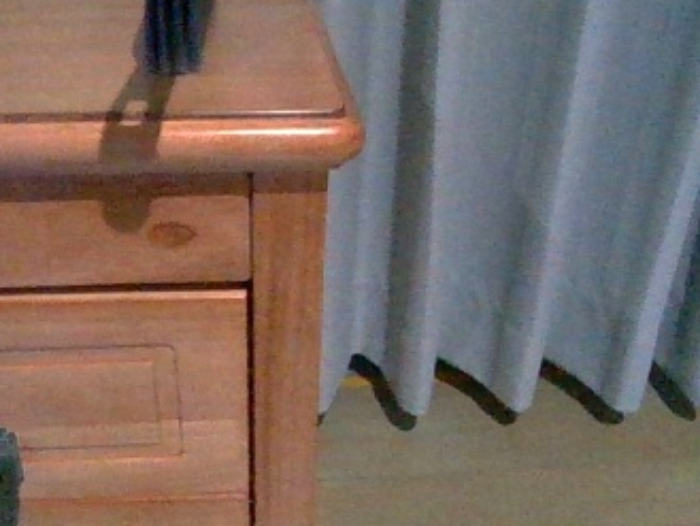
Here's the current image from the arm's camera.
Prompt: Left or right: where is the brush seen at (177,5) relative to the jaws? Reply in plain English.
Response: The brush seen at (177,5) is positioned to the gripper's left.

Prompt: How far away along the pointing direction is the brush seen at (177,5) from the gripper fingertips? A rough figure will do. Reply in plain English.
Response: The axial distance from the jaws to the brush seen at (177,5) is 38 cm.

